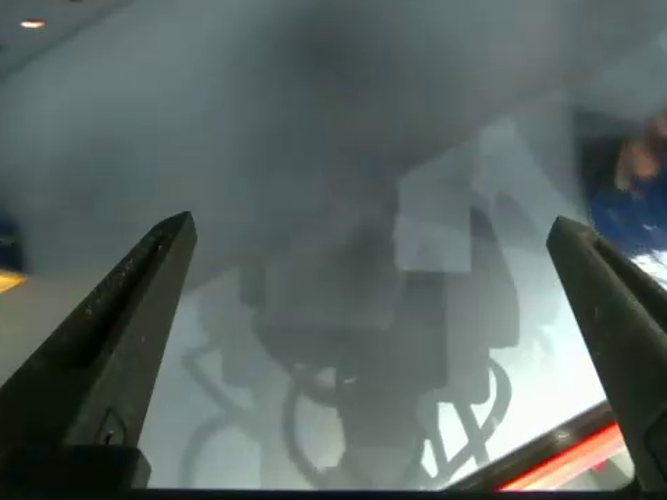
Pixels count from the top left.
depth of the point at (147, 334): 96 mm
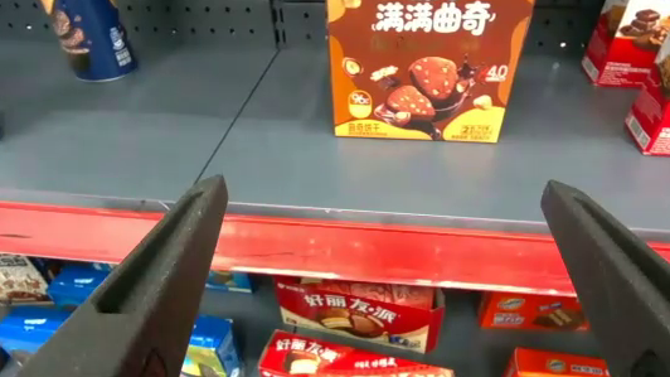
depth of the point at (539, 225): 264 mm
